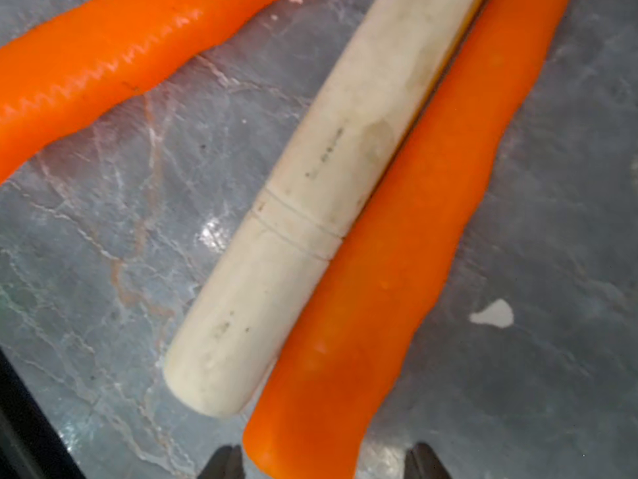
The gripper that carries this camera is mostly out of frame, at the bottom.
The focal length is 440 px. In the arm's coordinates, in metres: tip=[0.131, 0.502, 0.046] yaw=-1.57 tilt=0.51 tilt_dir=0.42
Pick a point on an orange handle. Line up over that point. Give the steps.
Orange handle: at (34, 92)
Spot straight below the gripper: (335, 447)
Error right in the picture ≈ -0.086 m
Error up in the picture ≈ 0.083 m
Picture right, in the arm's axes = (cos(yaw), sin(yaw)) = (cos(-1.57), sin(-1.57)) = (0.001, -1.000)
Picture up, in the arm's axes = (-sin(yaw), cos(yaw)) = (1.000, 0.001)
Move = error right * picture right + error up * picture up = -0.086 * (0.001, -1.000) + 0.083 * (1.000, 0.001) = (0.083, 0.086) m
New position = tip + move = (0.131, 0.502) + (0.083, 0.086) = (0.214, 0.588) m
Distance to move = sqrt(0.083^2 + 0.086^2) = 0.120 m
Lined up to begin with (within 0.02 m)? 0.120 >= 0.02, so no
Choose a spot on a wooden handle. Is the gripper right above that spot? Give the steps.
Wooden handle: at (359, 116)
Spot straight below the gripper: (335, 447)
Error right in the picture ≈ 0.006 m
Error up in the picture ≈ 0.072 m
Picture right, in the arm's axes = (cos(yaw), sin(yaw)) = (cos(-1.57), sin(-1.57)) = (0.001, -1.000)
Picture up, in the arm's axes = (-sin(yaw), cos(yaw)) = (1.000, 0.001)
Move = error right * picture right + error up * picture up = 0.006 * (0.001, -1.000) + 0.072 * (1.000, 0.001) = (0.072, -0.006) m
New position = tip + move = (0.131, 0.502) + (0.072, -0.006) = (0.203, 0.496) m
Distance to move = sqrt(0.072^2 + (-0.006)^2) = 0.072 m
Lined up (within 0.02 m)? 0.072 >= 0.02, so no
